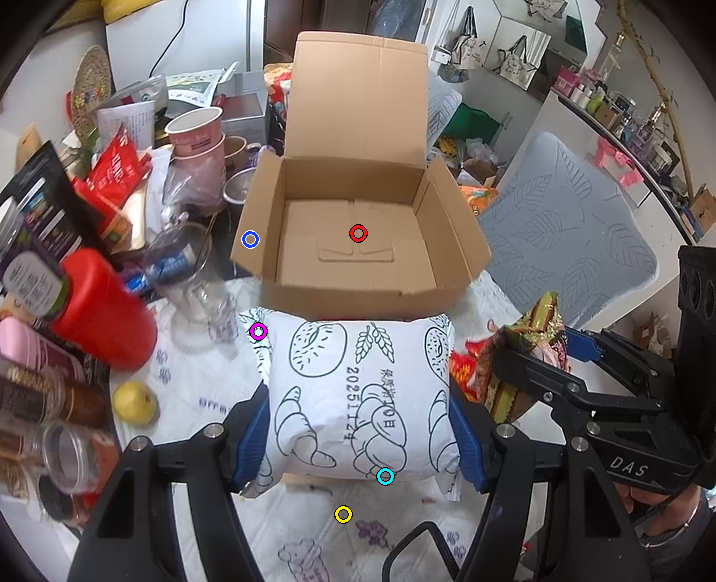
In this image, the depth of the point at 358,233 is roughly 417 mm.
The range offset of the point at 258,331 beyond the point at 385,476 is 38 mm.
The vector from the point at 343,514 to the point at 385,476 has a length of 235 mm.
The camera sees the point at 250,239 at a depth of 263 mm.
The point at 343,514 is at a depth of 233 mm.
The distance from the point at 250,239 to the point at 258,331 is 182 mm.
